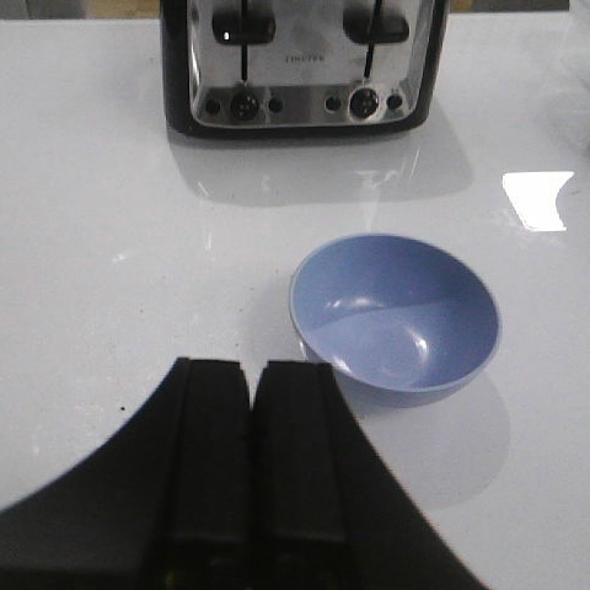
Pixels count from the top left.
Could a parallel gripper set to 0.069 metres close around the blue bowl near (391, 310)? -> no
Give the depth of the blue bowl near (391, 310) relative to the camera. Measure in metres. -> about 0.448 metres
